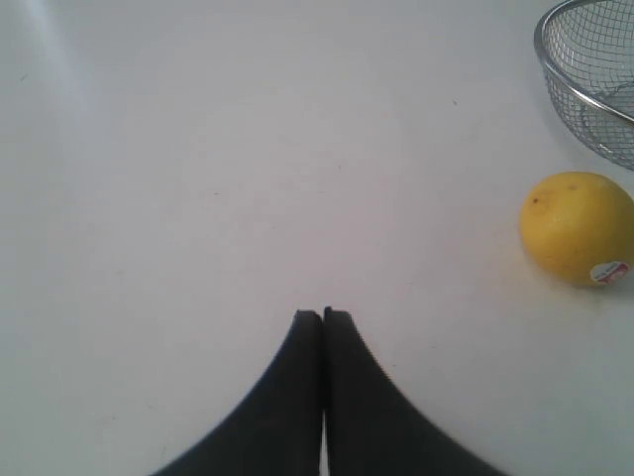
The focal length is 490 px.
Prompt: What's the spacing between the jaw tips and the lemon?
Response: around 0.166 metres

